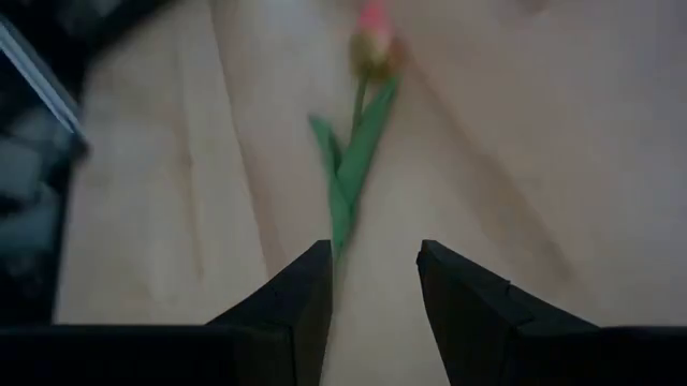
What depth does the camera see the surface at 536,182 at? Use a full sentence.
In camera coordinates, the surface at 536,182 has a depth of 6.6 inches.
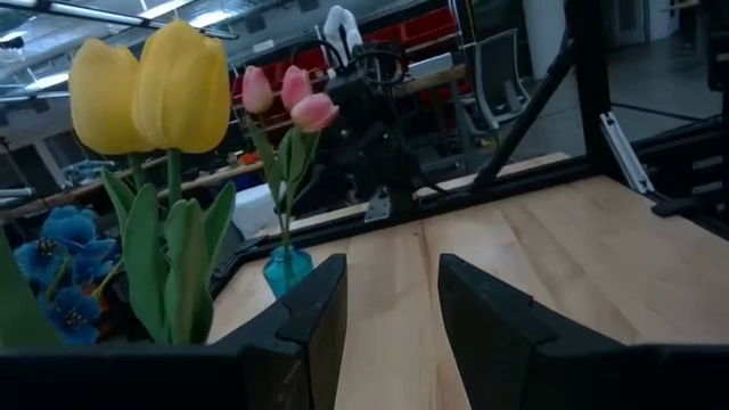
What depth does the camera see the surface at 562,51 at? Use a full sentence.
In camera coordinates, the surface at 562,51 has a depth of 23.6 inches.
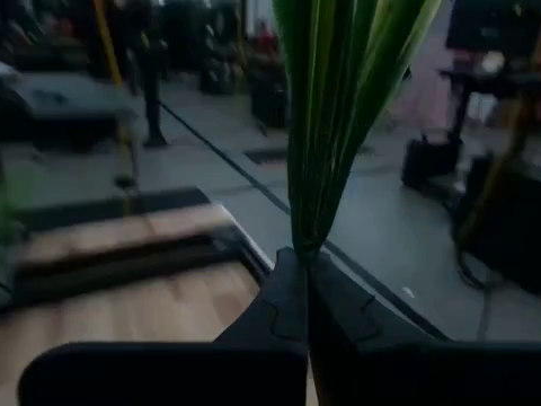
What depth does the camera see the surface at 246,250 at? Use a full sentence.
In camera coordinates, the surface at 246,250 has a depth of 20.4 inches.
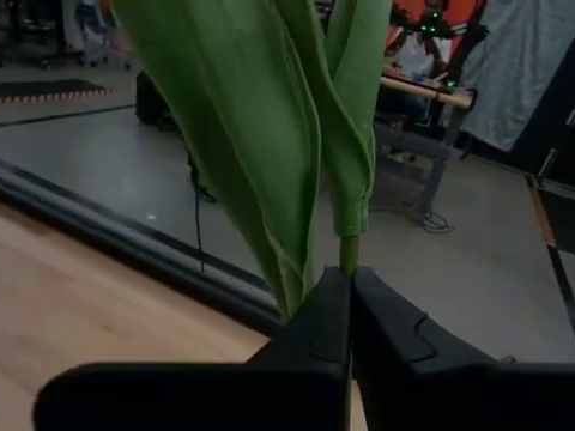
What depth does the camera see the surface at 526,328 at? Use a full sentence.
In camera coordinates, the surface at 526,328 has a depth of 69.2 inches.
